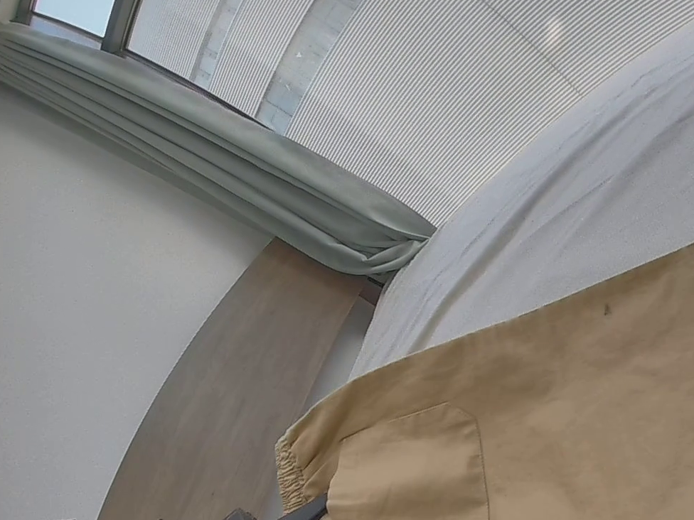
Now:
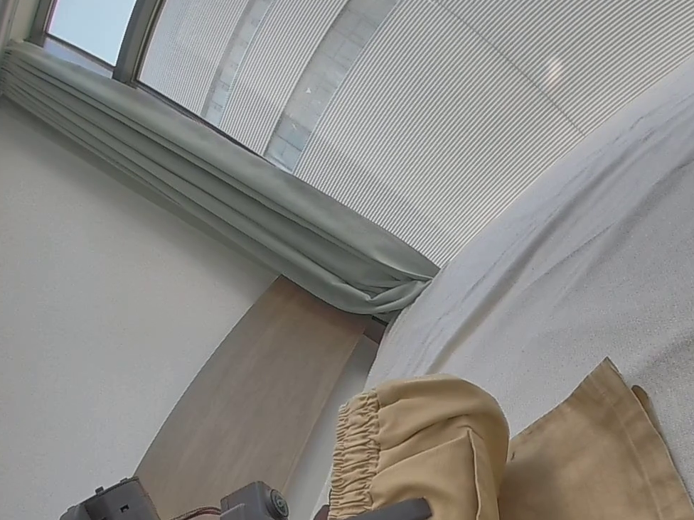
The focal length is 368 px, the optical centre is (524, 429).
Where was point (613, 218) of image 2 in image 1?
[613, 170]
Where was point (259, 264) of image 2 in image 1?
[254, 227]
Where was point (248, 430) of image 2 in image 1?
[246, 392]
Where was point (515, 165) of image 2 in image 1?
[514, 123]
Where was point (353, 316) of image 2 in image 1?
[349, 277]
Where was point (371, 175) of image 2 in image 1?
[367, 135]
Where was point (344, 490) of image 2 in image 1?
moved
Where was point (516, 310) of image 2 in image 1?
[515, 261]
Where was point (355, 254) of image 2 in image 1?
[351, 215]
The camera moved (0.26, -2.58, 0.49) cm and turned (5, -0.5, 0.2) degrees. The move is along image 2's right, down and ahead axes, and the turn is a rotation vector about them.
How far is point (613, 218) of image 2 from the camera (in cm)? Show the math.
Same point in image 1: (613, 170)
Lens distortion: too large to triangulate
Depth by eye ≈ 45.2 cm
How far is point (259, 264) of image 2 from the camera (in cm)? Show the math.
Same point in image 1: (254, 227)
Lens distortion: too large to triangulate
Depth by eye ≈ 114.4 cm
